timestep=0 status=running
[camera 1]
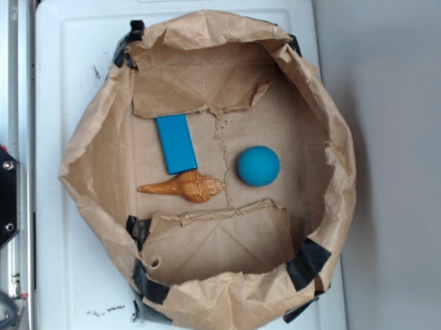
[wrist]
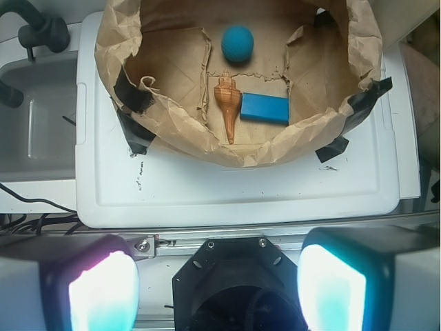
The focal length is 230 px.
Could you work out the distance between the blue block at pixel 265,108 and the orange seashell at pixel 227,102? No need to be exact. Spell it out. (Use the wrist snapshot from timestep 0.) Five centimetres.
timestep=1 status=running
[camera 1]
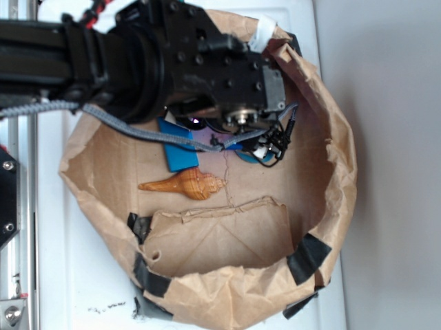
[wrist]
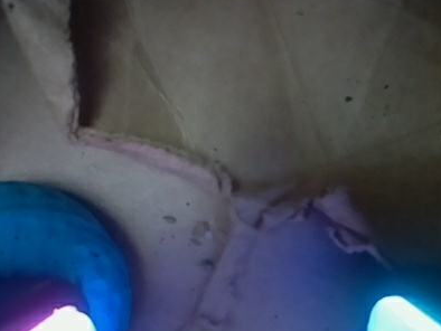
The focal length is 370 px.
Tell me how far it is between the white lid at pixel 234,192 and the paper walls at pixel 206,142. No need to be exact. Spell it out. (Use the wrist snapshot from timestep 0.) Thirteen centimetres.
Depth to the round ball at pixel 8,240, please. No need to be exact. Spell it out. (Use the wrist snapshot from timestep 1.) Six centimetres.
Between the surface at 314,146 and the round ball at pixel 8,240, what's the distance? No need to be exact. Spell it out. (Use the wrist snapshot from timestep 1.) Six centimetres.
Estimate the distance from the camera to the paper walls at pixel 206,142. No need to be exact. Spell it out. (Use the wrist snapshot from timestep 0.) Seventeen centimetres.
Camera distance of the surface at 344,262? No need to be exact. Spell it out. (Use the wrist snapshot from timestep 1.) Eight centimetres.
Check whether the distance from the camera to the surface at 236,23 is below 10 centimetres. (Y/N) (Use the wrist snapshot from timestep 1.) Y.
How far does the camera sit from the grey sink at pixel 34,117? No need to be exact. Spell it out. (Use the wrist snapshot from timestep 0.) Thirty-three centimetres.
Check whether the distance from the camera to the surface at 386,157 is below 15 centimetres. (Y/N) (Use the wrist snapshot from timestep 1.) Y.
